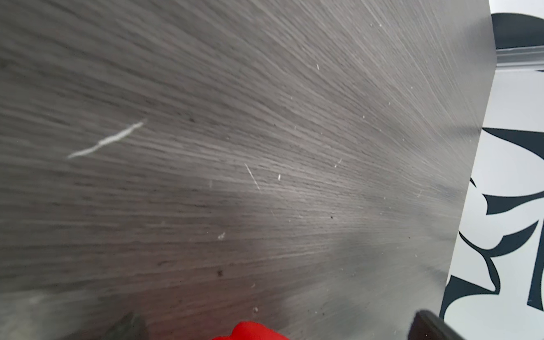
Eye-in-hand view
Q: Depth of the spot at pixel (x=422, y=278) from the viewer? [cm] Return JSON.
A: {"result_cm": 43.7}
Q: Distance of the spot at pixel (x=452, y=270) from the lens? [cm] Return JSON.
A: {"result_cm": 64.9}
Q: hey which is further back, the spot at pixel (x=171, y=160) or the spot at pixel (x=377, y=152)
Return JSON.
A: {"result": "spot at pixel (x=377, y=152)"}
